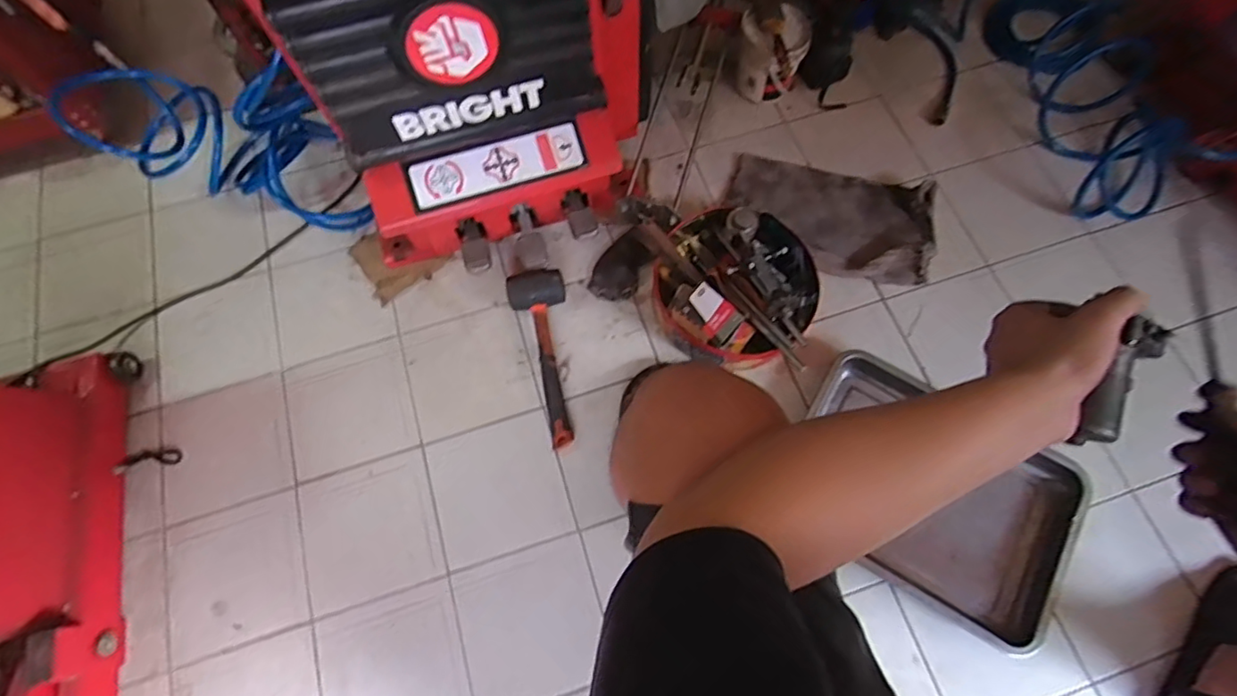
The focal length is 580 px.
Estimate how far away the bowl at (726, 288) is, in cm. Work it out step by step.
Edges: (651, 288), (820, 288)
Physical size ≈ 27.4 cm
Apparent size = 820 - 651 = 169 px
Distance = focal length · physical size / apparent size = 580 · 27.4 / 169 = 94.0 cm
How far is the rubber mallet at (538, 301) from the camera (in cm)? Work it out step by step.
Edges: (543, 268), (554, 448)
Physical size ≈ 29.0 cm
Apparent size = √((554 - 543)² + (448 - 268)²) = 180 px
Distance = focal length · physical size / apparent size = 580 · 29.0 / 180 = 93.4 cm
